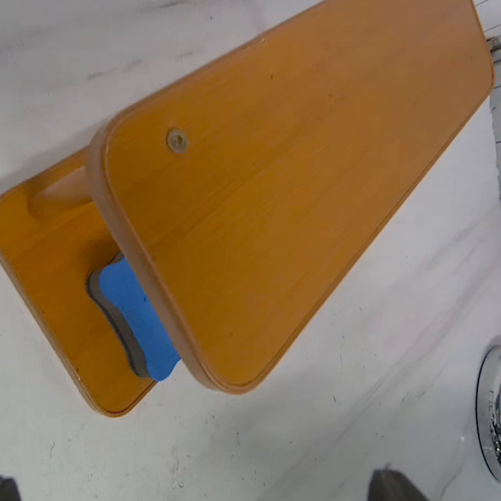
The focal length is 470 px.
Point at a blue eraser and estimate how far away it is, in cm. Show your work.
Pixel: (117, 293)
Edge pixels: (103, 267), (165, 378)
Span in pixels = sqrt((165 - 103)^2 + (378 - 267)^2) = 127 px
Physical span: about 7.0 cm
Distance from the camera = focal length * physical span / span in pixels = 470 * 7.0 / 127 = 25.9 cm
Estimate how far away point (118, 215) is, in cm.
13.9
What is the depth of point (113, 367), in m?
0.278
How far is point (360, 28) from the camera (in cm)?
22.4
